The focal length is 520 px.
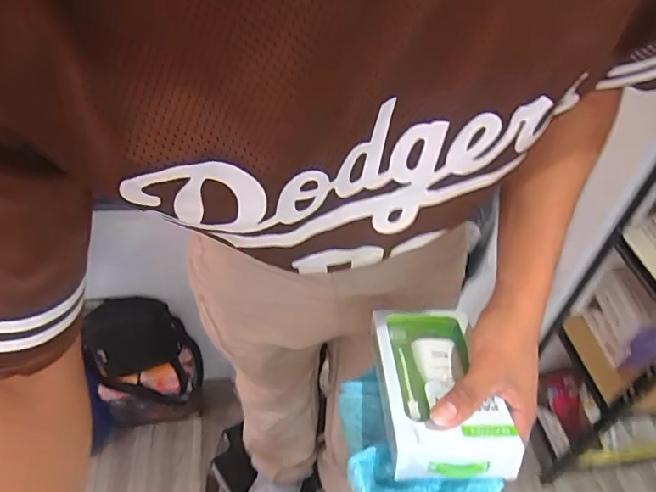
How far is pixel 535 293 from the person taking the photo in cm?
43.1

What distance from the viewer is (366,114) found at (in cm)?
27.1

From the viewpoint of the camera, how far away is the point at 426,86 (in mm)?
264

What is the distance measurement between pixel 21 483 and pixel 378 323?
0.302 m

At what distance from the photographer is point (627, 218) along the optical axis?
3.736ft

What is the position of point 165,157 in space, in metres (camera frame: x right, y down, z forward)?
(-0.080, -0.043, 0.252)

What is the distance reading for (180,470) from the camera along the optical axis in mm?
1508

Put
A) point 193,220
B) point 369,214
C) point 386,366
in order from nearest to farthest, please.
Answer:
point 193,220 < point 369,214 < point 386,366

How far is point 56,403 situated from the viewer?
365mm

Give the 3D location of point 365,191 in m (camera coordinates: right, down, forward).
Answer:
(0.023, -0.034, 0.322)

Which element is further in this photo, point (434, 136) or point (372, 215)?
point (372, 215)

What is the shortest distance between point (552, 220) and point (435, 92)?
0.229 metres

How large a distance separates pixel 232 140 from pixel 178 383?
49.98 inches

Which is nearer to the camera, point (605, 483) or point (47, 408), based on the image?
point (47, 408)

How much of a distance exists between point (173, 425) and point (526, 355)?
4.634 feet

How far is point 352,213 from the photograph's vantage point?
338mm

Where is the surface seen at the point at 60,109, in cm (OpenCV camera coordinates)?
(-11.4, -5.8, 22.0)

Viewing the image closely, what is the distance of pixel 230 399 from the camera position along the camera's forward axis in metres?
1.565

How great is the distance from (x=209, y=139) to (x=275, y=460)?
90.8cm

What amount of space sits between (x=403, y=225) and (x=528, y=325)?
0.493 ft

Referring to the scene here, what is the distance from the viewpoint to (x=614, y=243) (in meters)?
1.186

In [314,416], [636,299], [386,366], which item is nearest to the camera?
[386,366]

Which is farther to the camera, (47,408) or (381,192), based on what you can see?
(47,408)
